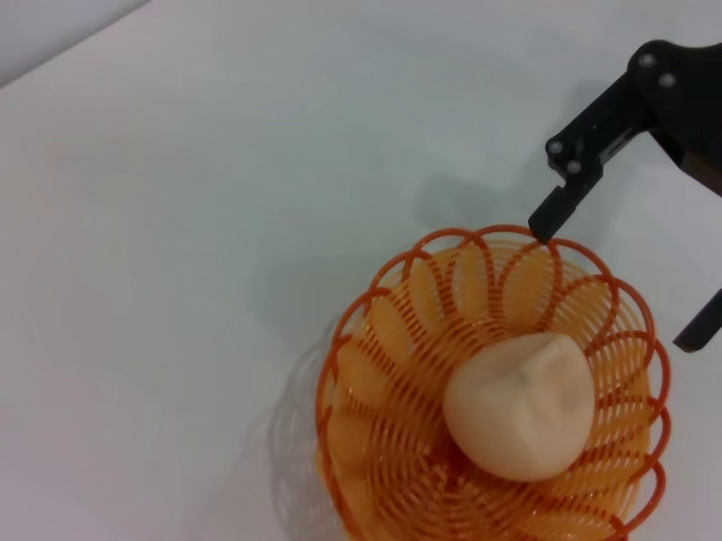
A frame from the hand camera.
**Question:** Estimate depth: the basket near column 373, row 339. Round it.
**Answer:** around 13 inches

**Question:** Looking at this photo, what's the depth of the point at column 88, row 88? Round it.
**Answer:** around 18 inches

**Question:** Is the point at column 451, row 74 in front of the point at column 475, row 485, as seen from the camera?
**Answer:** no

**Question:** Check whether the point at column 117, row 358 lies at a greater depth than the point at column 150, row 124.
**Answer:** no

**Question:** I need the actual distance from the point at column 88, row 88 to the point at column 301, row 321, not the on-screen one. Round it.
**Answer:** around 9 inches

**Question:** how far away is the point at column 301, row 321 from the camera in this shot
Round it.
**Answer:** around 14 inches

